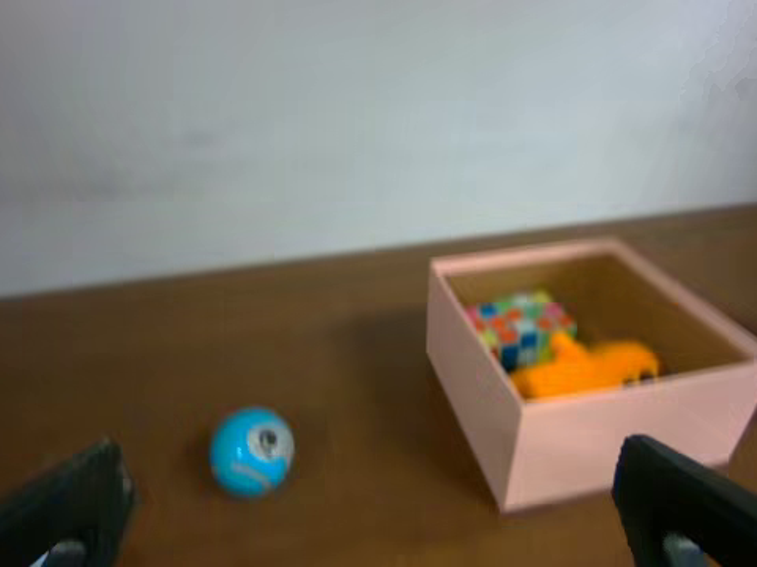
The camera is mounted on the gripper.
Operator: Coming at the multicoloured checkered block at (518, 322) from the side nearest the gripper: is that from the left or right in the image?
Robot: Left
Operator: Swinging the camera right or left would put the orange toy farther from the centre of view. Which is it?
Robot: Left
